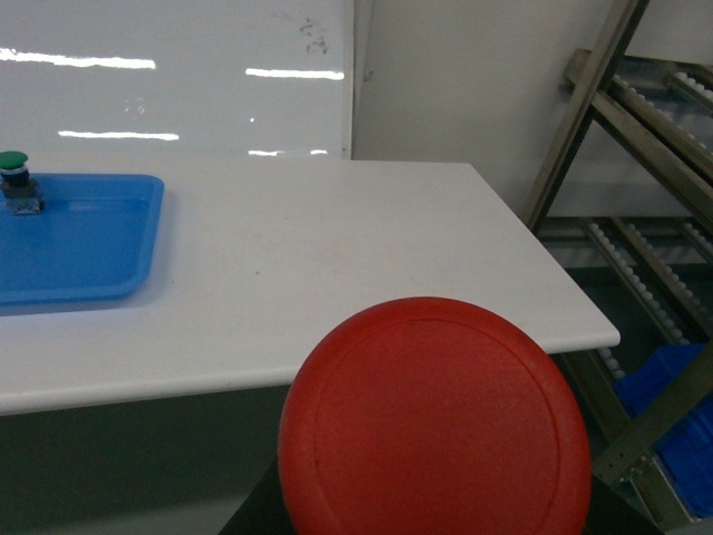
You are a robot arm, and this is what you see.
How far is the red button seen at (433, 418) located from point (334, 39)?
The estimated distance from point (334, 39) to the red button seen at (433, 418) is 887 millimetres.

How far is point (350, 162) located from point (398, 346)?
The estimated distance from point (398, 346) to point (350, 162) is 825 millimetres.

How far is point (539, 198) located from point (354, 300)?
The estimated distance from point (354, 300) to point (539, 198) is 927 millimetres.

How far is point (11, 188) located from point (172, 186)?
The estimated distance from point (172, 186) to point (11, 188) is 202 millimetres.

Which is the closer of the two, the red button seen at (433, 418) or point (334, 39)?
Between the red button seen at (433, 418) and point (334, 39), the one more in the foreground is the red button seen at (433, 418).

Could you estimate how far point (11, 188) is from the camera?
Seen from the camera, point (11, 188) lies at a depth of 563 millimetres.

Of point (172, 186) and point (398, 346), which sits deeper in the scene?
Of the two, point (172, 186) and point (398, 346), the farther is point (172, 186).

